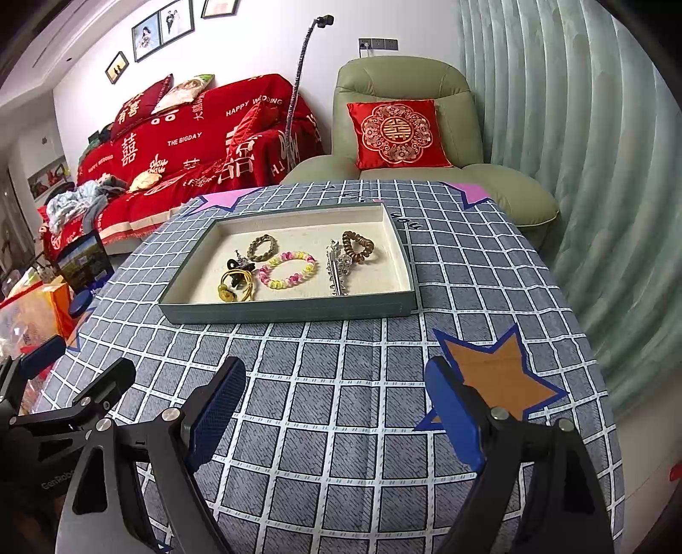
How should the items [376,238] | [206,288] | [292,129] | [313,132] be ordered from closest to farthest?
[206,288]
[376,238]
[292,129]
[313,132]

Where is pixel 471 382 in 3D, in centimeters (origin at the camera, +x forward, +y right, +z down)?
(20.0, 12.2, 8.1)

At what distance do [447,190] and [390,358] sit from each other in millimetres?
450

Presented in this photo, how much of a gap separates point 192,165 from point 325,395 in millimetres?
1806

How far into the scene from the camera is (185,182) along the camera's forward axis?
106.0 cm

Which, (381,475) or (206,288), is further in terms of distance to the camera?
(206,288)

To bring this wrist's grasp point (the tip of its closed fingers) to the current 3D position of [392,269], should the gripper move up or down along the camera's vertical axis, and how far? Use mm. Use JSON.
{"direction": "up", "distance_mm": 64}

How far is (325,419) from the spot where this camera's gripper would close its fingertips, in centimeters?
9.2

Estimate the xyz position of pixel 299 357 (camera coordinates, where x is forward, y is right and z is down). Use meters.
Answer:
(0.239, -0.032, 0.061)

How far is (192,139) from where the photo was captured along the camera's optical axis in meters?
1.363

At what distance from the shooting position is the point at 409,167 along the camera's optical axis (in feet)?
3.126

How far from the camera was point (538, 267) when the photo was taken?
30.0 cm

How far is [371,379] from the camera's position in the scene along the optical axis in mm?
217

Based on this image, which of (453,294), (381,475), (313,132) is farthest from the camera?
(313,132)

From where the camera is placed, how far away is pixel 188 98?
119.3cm

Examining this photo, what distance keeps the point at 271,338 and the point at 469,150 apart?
1.271m

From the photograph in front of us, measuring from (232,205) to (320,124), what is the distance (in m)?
1.277

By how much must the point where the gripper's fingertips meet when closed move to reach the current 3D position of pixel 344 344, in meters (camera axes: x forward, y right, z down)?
(0.115, 0.009, 0.013)

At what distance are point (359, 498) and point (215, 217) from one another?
0.541m

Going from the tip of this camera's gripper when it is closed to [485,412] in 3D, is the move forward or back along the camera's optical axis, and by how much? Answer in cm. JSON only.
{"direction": "back", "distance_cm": 6.0}

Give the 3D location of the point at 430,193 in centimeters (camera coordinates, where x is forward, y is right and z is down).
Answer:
(50.3, 20.5, -20.8)

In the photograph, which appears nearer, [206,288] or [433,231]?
[206,288]

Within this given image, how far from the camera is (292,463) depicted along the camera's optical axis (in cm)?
16.7

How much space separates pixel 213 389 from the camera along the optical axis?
0.274 feet

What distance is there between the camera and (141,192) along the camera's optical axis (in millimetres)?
1238

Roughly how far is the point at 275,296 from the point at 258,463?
0.185 m

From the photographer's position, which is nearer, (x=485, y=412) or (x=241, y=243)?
(x=485, y=412)
